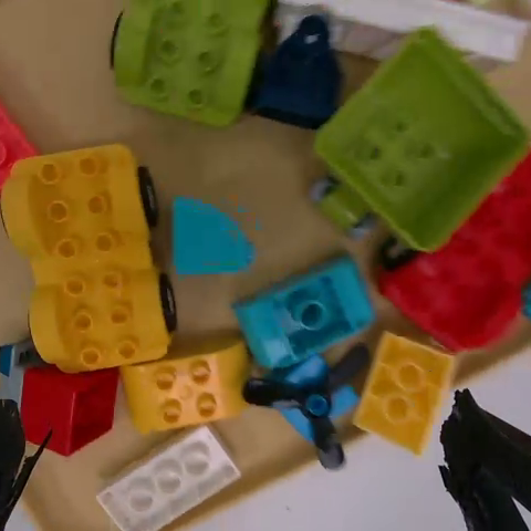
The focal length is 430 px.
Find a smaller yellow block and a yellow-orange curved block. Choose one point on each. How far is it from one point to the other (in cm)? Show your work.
Smaller yellow block: at (405, 394), depth: about 19.8 cm
Yellow-orange curved block: at (186, 387), depth: about 20.1 cm
Difference across the image: about 10.1 cm
Depth difference = 20.1 - 19.8 = 0.3 cm
Total distance = sqrt(difference across the image^2 + depth difference^2) = sqrt(10.1^2 + 0.3^2) = 10.1 cm
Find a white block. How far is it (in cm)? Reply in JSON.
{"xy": [170, 481], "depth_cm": 21.4}
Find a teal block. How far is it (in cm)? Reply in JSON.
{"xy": [305, 313], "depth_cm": 19.9}
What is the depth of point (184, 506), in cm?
21.4
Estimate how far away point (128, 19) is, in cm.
17.5
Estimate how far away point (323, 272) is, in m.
0.194
